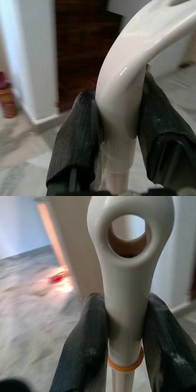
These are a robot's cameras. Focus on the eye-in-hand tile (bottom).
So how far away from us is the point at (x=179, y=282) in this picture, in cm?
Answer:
Approximately 88.5 centimeters.
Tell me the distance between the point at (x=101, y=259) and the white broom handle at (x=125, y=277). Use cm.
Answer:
Approximately 1.2 centimeters.
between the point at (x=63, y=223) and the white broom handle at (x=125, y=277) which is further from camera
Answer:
The point at (x=63, y=223).
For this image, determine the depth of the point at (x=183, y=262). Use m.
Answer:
Approximately 0.831 meters.
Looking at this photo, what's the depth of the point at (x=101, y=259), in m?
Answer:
Approximately 0.065 meters.
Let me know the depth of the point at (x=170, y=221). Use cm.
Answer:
Approximately 7.1 centimeters.
